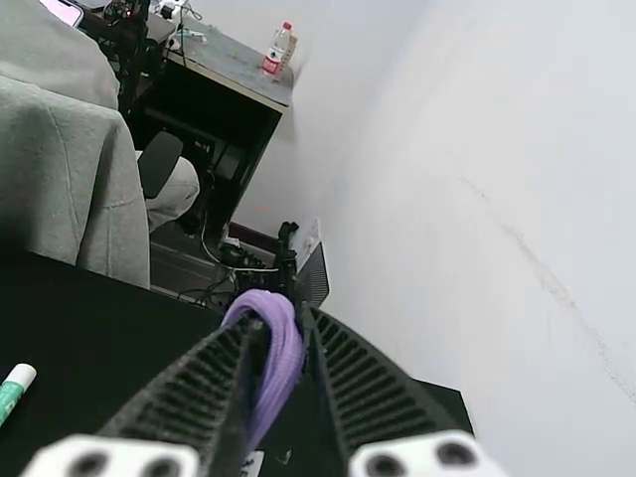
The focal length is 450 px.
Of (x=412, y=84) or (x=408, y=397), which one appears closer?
(x=408, y=397)

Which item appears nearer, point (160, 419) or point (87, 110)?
point (160, 419)

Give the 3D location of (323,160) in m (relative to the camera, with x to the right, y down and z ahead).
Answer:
(0.061, -0.363, 2.221)

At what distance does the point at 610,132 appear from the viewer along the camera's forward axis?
27.01 inches

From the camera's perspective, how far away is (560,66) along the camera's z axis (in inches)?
33.35

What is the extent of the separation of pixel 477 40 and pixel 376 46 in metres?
0.794

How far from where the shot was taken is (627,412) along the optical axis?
20.78 inches

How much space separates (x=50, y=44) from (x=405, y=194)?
0.989 metres

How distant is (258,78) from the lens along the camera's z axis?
1875 mm

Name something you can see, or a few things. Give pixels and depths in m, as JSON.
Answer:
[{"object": "looped strap", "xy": [280, 371], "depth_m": 0.120}]

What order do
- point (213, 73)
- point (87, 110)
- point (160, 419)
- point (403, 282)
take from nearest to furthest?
point (160, 419) → point (87, 110) → point (403, 282) → point (213, 73)

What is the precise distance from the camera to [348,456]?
0.255 feet

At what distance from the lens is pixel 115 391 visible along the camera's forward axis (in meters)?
0.457

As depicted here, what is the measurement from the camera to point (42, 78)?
538mm

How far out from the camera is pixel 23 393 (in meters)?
0.415

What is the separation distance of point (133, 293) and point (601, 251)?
63.6cm

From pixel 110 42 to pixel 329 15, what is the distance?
105.9 cm

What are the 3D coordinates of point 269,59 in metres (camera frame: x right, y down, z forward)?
(-0.183, -0.771, 1.985)
